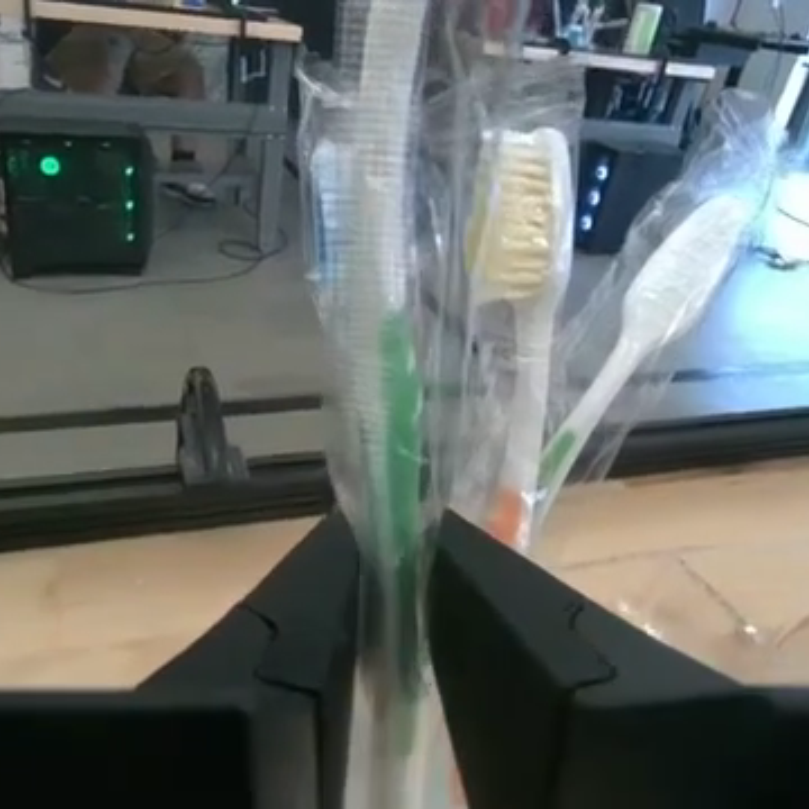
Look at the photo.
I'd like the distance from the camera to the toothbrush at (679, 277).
13.6cm

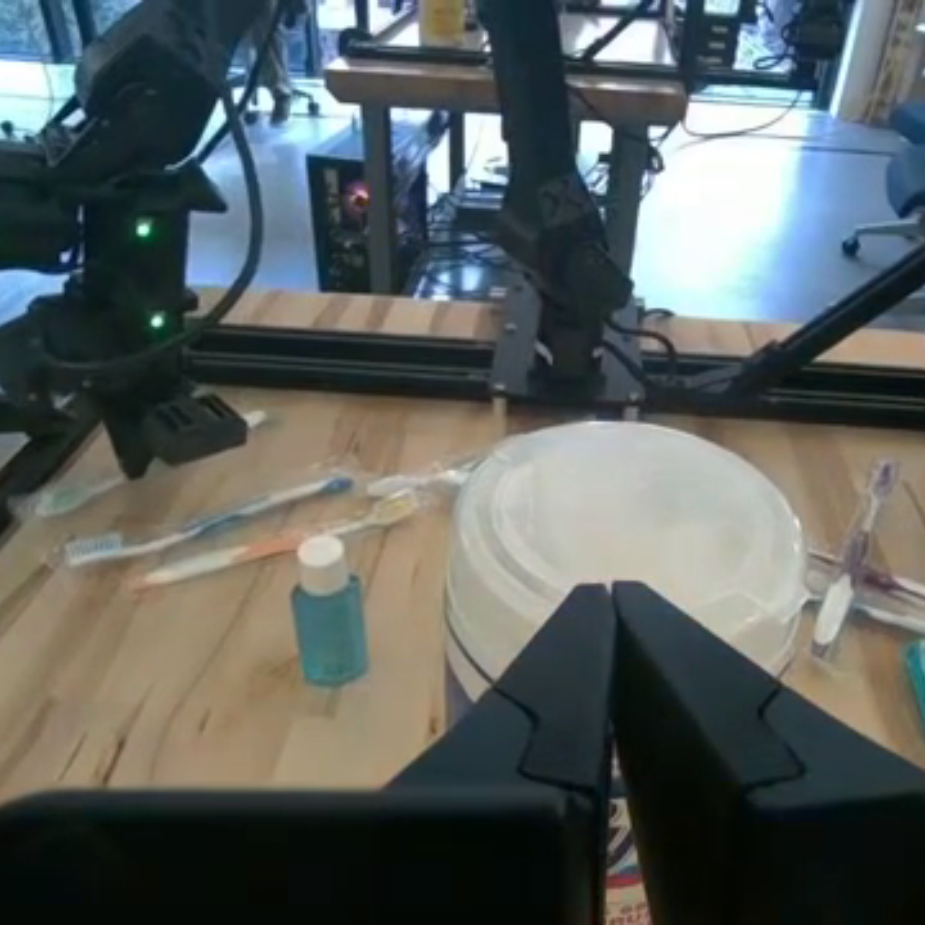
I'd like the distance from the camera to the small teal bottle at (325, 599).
40.6cm

